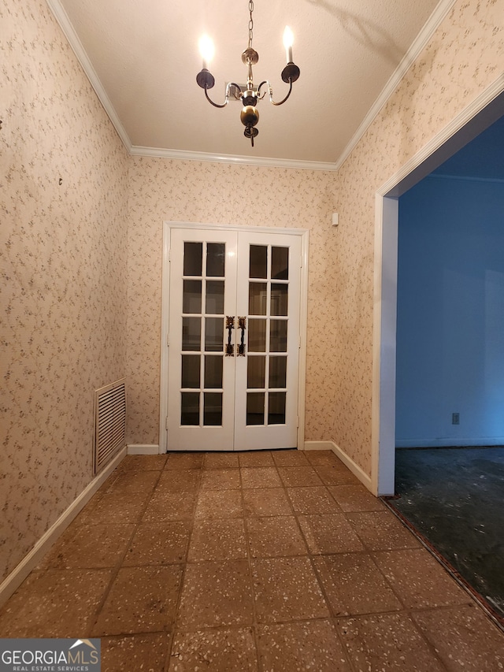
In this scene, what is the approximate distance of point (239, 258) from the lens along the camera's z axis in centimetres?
260

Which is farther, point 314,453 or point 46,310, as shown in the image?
point 314,453

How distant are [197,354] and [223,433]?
831 mm

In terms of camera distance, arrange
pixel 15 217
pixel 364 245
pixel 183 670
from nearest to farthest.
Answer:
pixel 183 670, pixel 15 217, pixel 364 245

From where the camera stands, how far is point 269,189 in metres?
2.63

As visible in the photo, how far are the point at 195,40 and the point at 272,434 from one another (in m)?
3.00

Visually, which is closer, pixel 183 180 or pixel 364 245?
pixel 364 245

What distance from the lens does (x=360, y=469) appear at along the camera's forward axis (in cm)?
213

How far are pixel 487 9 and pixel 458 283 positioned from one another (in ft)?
7.31

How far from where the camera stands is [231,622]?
106 centimetres

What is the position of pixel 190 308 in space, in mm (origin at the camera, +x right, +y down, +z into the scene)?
(-606, -274, 2605)

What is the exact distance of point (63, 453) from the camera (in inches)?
61.2

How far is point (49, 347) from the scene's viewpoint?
4.69 feet

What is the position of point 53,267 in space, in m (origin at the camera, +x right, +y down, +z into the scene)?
(-1.10, -0.38, 1.46)

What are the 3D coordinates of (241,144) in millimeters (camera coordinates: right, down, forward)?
(-98, -1758, 2410)

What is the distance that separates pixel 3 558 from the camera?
3.70ft

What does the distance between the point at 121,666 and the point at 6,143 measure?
2.08 meters

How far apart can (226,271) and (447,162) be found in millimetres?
2467

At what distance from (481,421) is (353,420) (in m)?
1.70

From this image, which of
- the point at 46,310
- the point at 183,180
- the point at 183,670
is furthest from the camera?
the point at 183,180

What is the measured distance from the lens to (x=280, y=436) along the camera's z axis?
2666 mm

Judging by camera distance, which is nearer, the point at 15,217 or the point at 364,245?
the point at 15,217

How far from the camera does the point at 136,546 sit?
1.43 m
